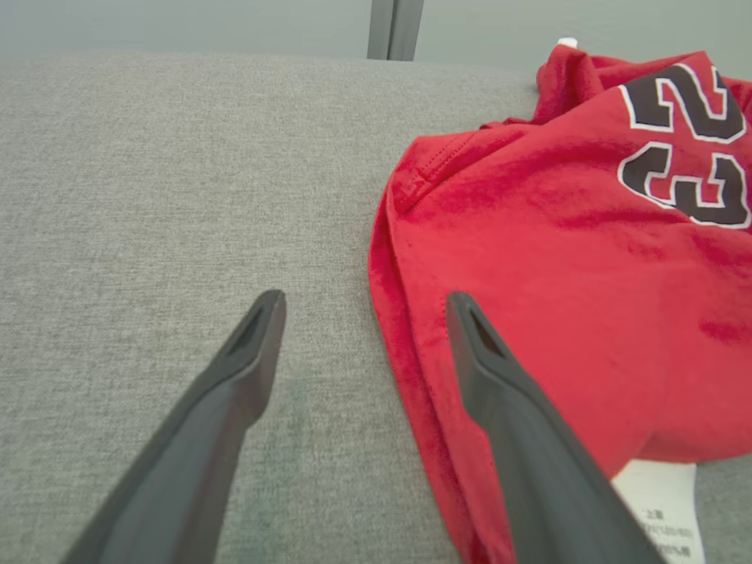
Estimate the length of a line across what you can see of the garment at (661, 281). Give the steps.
Real size ≈ 19.6 cm
Endpoints: (547, 63), (750, 451)
Apparent size = √((750 − 547)² + (451 − 63)²) = 438 px
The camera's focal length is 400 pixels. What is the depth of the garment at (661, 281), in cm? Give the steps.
Distance = focal length × real size ÷ apparent size = 400 × 19.6 ÷ 438 = 17.9 cm
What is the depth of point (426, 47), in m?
0.62
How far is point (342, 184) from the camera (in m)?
0.20
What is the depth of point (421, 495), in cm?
11.4
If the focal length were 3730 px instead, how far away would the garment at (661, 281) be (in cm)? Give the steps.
Distance = focal length × real size ÷ apparent size = 3730 × 19.6 ÷ 438 = 166.9 cm
